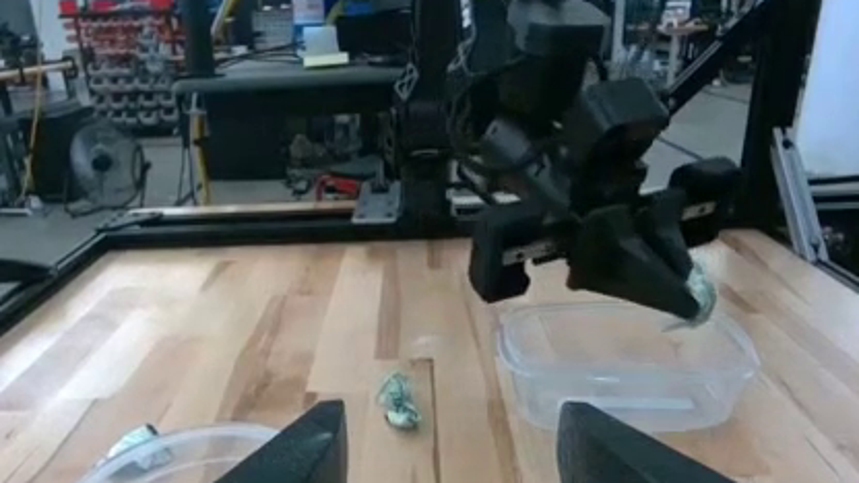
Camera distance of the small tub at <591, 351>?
464 mm

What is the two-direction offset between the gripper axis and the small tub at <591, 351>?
right 125 mm, down 128 mm

